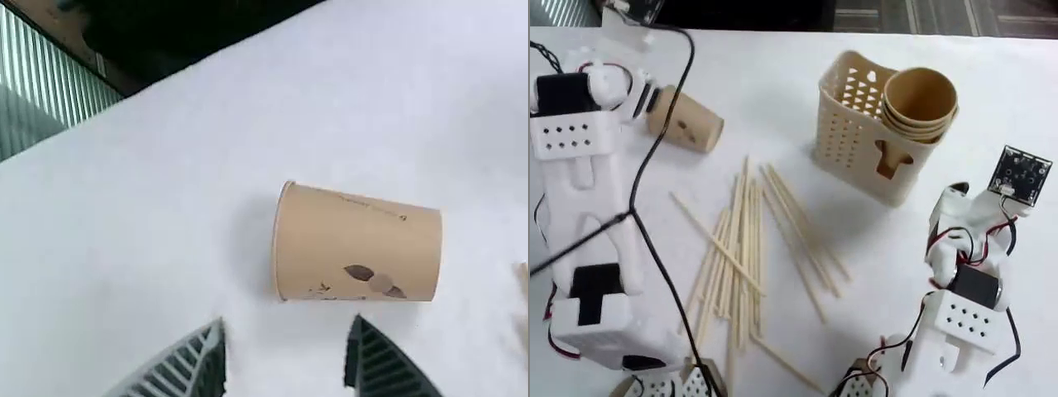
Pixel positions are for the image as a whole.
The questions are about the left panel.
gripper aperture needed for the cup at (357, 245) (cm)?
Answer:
Approximately 5.4 centimetres.
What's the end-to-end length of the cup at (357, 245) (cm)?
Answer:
Approximately 8.1 centimetres.
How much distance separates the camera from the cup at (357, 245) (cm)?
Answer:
Approximately 22.5 centimetres.
